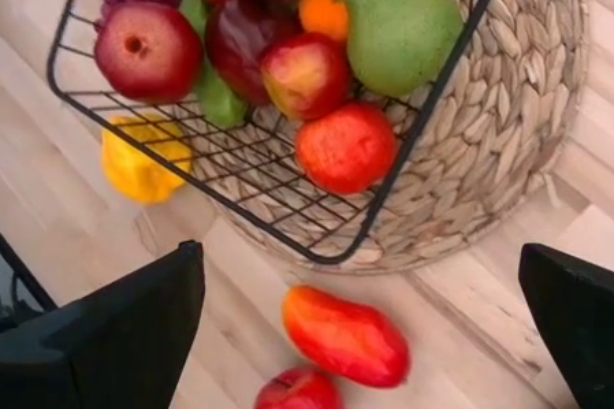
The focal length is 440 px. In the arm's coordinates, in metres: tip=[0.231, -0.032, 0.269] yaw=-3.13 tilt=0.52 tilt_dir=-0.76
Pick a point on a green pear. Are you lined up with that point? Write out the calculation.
Green pear: at (399, 19)
Going straight down, the gripper lands at: (468, 205)
Gap right in the picture ≈ -0.032 m
Gap up in the picture ≈ 0.118 m
Picture right, in the arm's axes = (cos(yaw), sin(yaw)) = (cos(-3.13), sin(-3.13)) = (-1.000, -0.012)
Picture up, in the arm's axes = (-sin(yaw), cos(yaw)) = (0.012, -1.000)
Move = gap right · picture right + gap up · picture up = -0.032 · (-1.000, -0.012) + 0.118 · (0.012, -1.000) = (0.033, -0.118) m
Target = tip + move = (0.231, -0.032) + (0.033, -0.118) = (0.264, -0.150) m
Distance to move = √(0.033² + (-0.118)²) = 0.123 m
Lined up (within 0.02 m)? 0.123 ≥ 0.02, so no
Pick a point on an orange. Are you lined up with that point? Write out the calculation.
Orange: at (327, 8)
Going straight down, the gripper lands at: (468, 205)
Gap right in the picture ≈ -0.097 m
Gap up in the picture ≈ 0.149 m
Picture right, in the arm's axes = (cos(yaw), sin(yaw)) = (cos(-3.13), sin(-3.13)) = (-1.000, -0.012)
Picture up, in the arm's axes = (-sin(yaw), cos(yaw)) = (0.012, -1.000)
Move = gap right · picture right + gap up · picture up = -0.097 · (-1.000, -0.012) + 0.149 · (0.012, -1.000) = (0.099, -0.148) m
Target = tip + move = (0.231, -0.032) + (0.099, -0.148) = (0.330, -0.180) m
Distance to move = √(0.099² + (-0.148)²) = 0.178 m
Lined up (within 0.02 m)? 0.178 ≥ 0.02, so no
